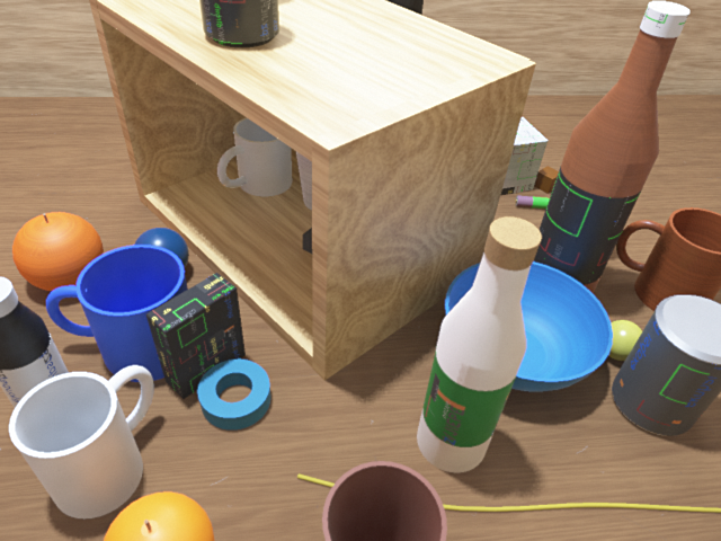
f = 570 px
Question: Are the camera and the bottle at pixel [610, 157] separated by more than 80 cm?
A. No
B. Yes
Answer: A

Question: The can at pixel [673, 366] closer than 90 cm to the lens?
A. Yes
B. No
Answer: A

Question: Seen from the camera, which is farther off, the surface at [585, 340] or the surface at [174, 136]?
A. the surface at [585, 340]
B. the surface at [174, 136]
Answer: B

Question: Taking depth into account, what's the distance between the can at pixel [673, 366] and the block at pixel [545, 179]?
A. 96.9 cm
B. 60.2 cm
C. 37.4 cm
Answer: C

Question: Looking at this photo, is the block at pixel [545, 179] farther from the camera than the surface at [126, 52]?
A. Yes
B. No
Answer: A

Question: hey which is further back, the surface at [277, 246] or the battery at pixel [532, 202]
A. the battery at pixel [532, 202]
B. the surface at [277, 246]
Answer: A

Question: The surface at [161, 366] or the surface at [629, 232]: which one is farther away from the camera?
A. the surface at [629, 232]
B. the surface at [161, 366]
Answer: A

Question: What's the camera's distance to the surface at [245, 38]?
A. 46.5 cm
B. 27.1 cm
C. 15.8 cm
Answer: A

